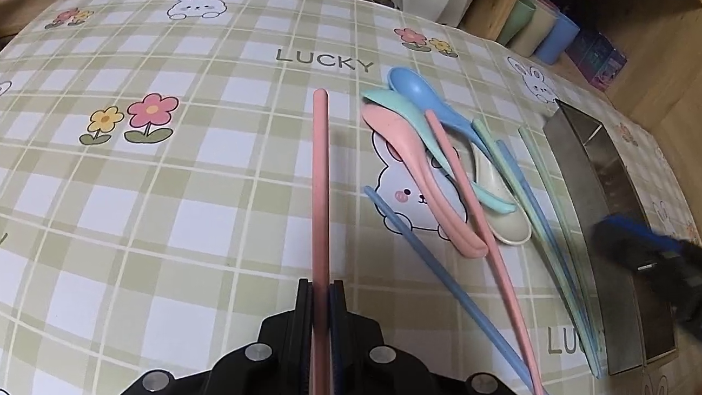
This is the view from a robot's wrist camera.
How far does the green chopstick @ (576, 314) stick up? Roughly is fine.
~30 mm.

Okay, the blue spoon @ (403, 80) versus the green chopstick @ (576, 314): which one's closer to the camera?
The green chopstick.

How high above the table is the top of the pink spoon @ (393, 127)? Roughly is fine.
~17 mm.

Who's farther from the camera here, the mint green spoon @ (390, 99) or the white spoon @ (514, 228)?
The mint green spoon.

